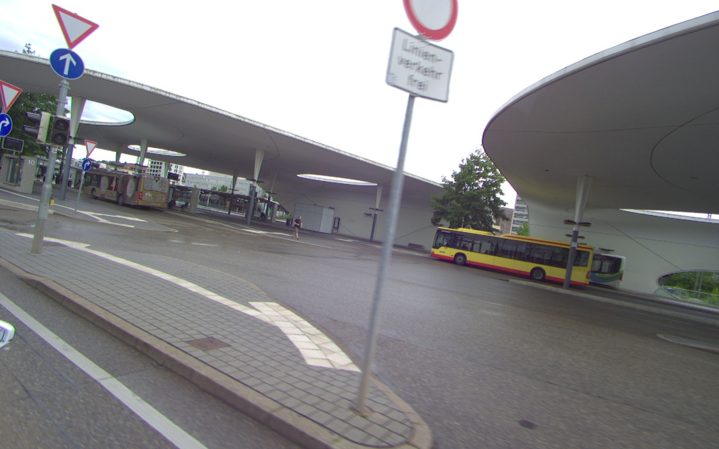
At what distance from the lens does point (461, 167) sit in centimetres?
3481

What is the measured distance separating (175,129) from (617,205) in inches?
1430

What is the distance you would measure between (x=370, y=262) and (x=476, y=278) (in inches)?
235

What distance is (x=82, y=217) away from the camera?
16906 mm

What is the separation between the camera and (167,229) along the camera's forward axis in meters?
18.2

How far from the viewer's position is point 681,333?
1184 cm

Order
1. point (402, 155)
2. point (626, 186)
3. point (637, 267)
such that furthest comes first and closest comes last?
point (637, 267) > point (626, 186) > point (402, 155)

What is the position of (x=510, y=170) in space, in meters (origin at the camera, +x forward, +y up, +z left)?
(25.54, 4.28, -10.33)

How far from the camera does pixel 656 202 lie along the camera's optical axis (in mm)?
25146

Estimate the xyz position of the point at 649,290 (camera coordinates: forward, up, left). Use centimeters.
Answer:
(3620, -524, -2826)

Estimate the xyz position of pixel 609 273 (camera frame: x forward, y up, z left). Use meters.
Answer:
(33.77, -3.42, -22.69)

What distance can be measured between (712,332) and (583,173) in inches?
408

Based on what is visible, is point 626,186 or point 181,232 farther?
point 626,186

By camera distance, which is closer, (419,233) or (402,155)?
(402,155)

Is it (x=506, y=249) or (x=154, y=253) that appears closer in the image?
(x=154, y=253)

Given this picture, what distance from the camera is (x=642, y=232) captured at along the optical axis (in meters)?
36.4

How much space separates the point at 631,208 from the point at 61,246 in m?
35.0

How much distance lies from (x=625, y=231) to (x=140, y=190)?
4596 centimetres

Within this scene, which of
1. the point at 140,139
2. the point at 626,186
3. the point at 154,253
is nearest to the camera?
the point at 154,253

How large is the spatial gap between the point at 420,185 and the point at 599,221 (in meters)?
18.6

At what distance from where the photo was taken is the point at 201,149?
4009cm

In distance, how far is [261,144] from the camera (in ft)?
102

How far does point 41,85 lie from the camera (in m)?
24.4
